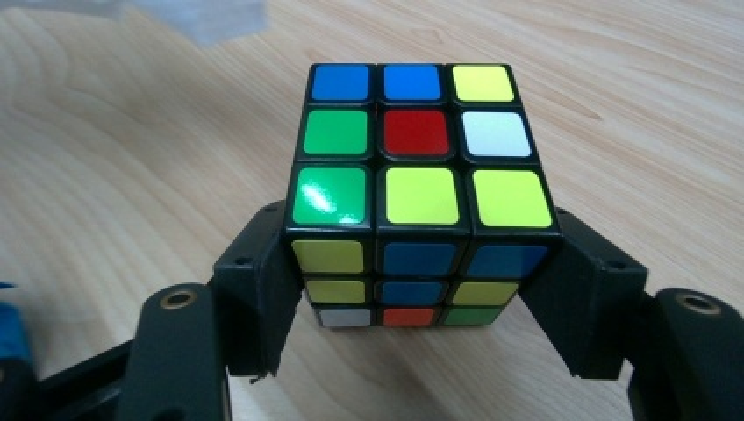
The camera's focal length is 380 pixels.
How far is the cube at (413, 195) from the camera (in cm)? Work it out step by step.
Real span ~ 5.0 cm
Edge pixels: (288, 195), (548, 195)
Span in pixels = 548 - 288 = 260 px
Depth = focal length * real span / span in pixels = 380 * 5.0 / 260 = 7.3 cm
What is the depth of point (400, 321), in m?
0.115
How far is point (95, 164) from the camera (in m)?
0.168
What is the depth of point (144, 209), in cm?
15.3
